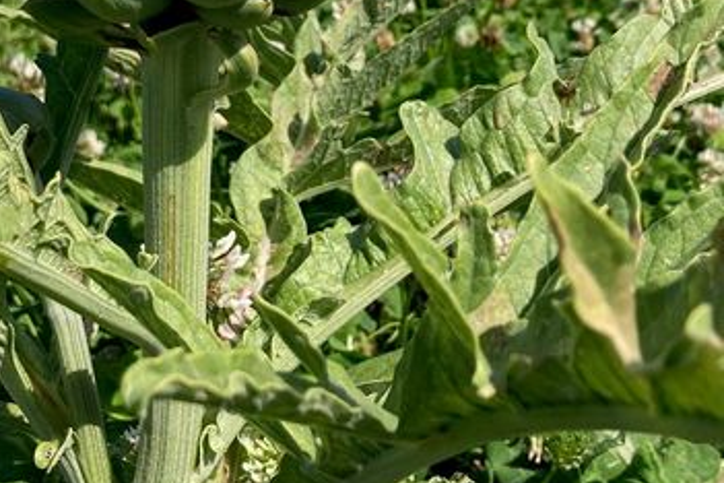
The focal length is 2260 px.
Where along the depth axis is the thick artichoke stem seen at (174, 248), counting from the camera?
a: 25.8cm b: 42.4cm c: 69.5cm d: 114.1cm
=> c
